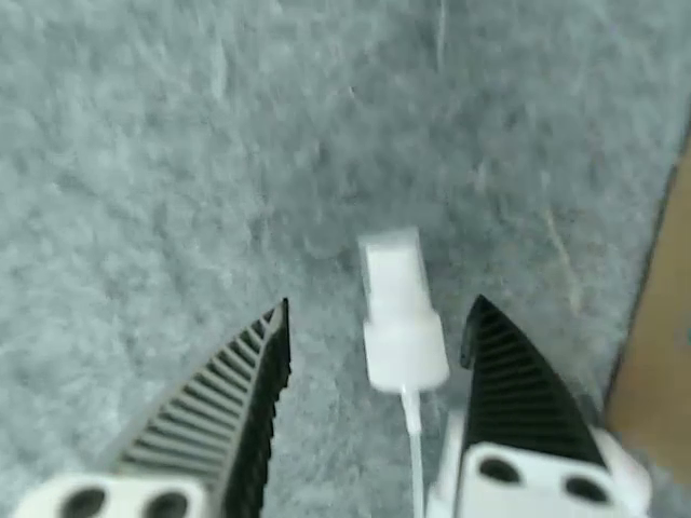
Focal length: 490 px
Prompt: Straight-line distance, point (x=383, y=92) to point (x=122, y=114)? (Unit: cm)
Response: around 7.6 cm

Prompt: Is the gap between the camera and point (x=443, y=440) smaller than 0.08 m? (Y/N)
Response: N

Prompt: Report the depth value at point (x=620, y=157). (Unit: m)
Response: around 0.150 m

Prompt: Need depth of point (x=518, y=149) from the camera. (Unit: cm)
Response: around 14.8 cm

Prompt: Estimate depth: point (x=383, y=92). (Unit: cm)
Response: around 14.4 cm

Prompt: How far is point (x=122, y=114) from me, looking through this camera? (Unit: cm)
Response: around 14.1 cm

